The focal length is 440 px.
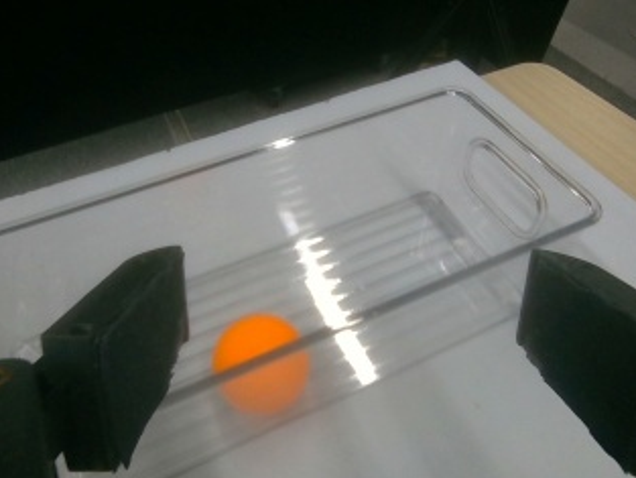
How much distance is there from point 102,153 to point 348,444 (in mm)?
1294

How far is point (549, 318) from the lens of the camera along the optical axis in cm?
8.5

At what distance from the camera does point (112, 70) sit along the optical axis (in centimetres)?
108.4

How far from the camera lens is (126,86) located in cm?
113.8

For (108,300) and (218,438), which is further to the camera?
(218,438)

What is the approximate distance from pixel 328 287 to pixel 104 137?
4.230 feet

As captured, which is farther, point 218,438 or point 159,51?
point 159,51

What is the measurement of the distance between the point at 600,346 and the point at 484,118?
0.17 meters

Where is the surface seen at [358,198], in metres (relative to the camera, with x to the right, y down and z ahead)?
(0.024, -0.024, 0.260)

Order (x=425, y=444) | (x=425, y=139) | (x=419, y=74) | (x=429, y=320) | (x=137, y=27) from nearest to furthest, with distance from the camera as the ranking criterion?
(x=425, y=444), (x=429, y=320), (x=425, y=139), (x=419, y=74), (x=137, y=27)

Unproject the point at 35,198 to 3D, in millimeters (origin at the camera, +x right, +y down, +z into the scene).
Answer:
(-185, -27, 285)

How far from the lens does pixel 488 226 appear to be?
9.79 inches

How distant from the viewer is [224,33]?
1.13 m

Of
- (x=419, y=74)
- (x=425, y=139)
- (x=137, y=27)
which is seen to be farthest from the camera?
(x=137, y=27)

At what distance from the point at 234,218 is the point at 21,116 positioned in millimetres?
1146

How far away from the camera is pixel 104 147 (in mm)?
1280

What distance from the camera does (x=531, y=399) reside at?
199 millimetres

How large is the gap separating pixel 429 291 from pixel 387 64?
145.0cm

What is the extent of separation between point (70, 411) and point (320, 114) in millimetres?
299

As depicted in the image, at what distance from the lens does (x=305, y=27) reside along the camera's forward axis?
1214 mm

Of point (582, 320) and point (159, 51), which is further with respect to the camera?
point (159, 51)

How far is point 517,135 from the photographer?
20.4 cm

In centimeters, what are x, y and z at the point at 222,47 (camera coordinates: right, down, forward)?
(-25.3, -50.5, 116.2)
